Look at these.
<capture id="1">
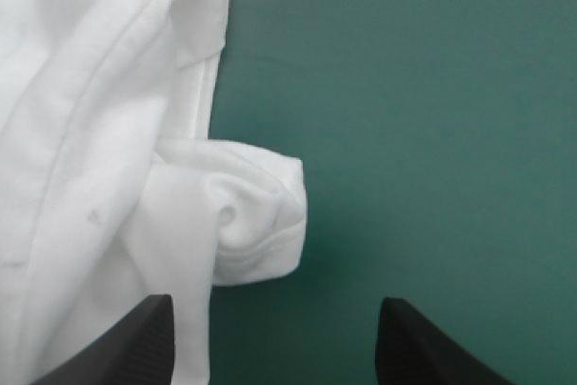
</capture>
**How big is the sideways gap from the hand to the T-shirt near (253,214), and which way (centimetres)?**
0.7 cm left.

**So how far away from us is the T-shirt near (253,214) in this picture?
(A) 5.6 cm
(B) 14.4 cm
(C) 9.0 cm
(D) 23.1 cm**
B

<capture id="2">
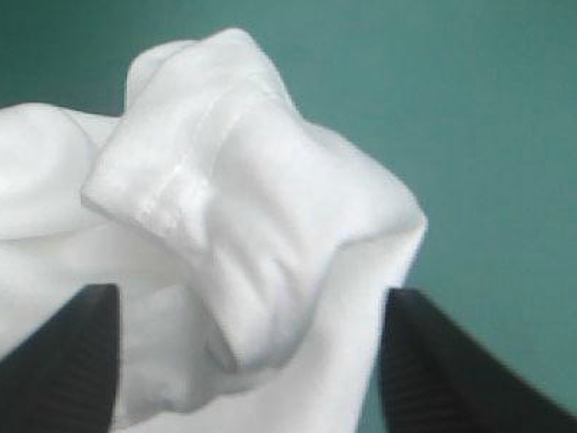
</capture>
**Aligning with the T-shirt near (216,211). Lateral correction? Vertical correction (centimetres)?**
0.7 cm left, 1.3 cm up.

